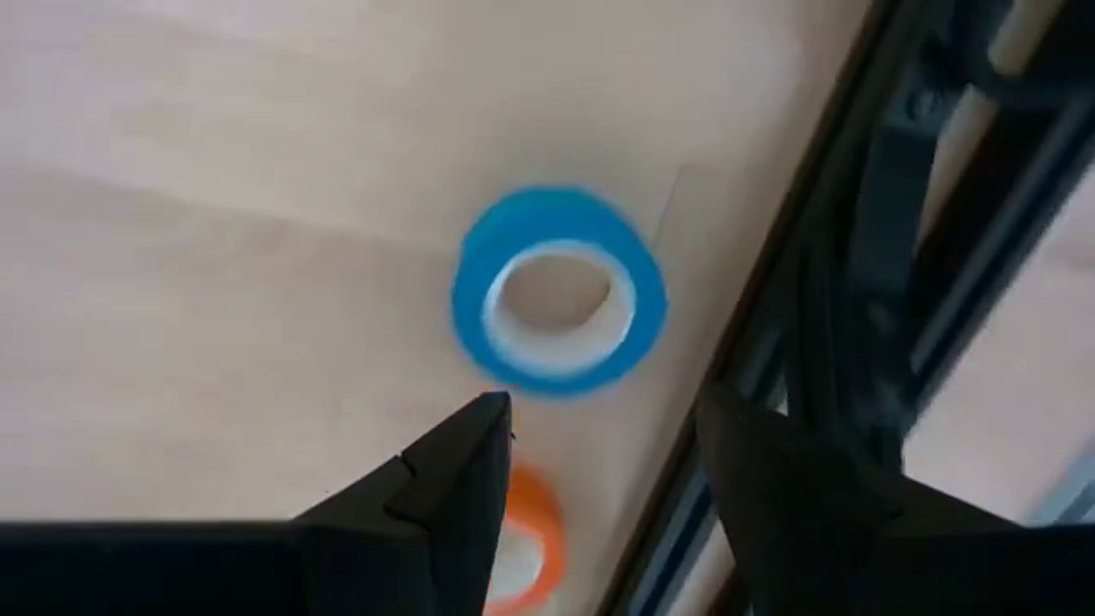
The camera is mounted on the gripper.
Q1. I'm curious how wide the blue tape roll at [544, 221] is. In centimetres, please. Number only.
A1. 6.7

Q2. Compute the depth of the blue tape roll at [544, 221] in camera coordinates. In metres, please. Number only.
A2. 0.157

